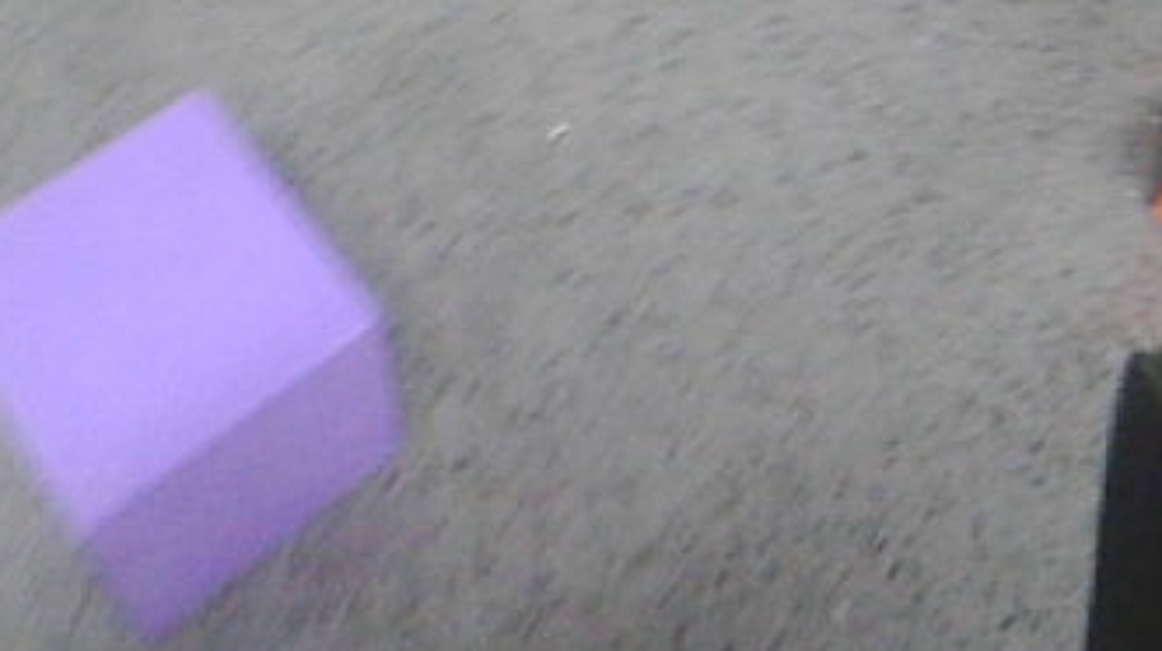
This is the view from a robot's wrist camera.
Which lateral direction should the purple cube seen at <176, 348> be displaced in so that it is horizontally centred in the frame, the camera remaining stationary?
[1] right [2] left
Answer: 1
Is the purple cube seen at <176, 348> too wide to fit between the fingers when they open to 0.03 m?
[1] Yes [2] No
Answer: 1
